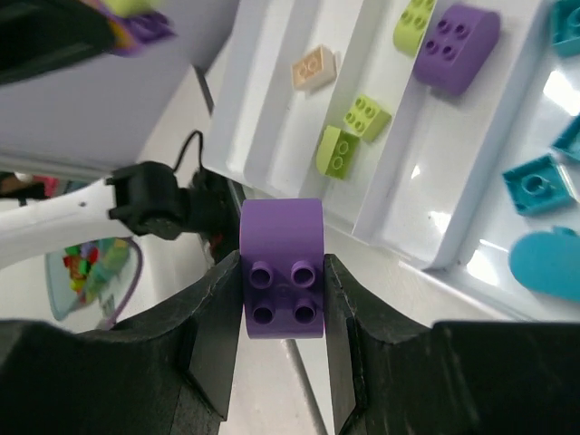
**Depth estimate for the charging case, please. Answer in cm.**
Can't see any charging case

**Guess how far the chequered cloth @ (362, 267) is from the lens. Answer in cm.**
No chequered cloth visible

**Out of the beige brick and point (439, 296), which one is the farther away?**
The beige brick

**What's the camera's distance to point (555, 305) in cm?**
Approx. 23.6 centimeters

